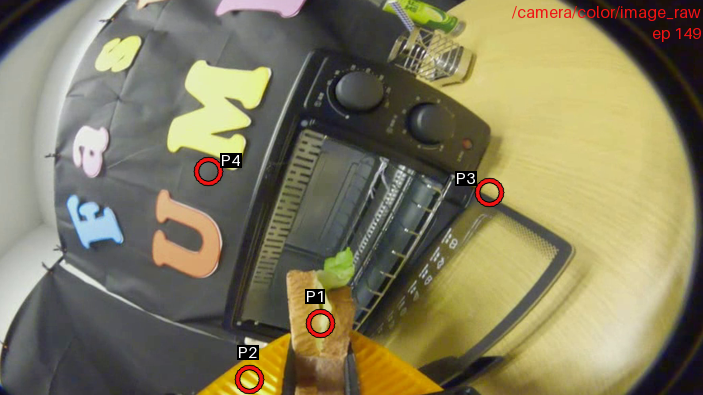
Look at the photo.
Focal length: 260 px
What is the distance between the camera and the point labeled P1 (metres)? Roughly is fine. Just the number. 0.12
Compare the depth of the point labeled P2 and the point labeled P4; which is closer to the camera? point labeled P2
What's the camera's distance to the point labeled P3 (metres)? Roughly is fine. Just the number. 0.21
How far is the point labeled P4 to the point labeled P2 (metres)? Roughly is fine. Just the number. 0.77
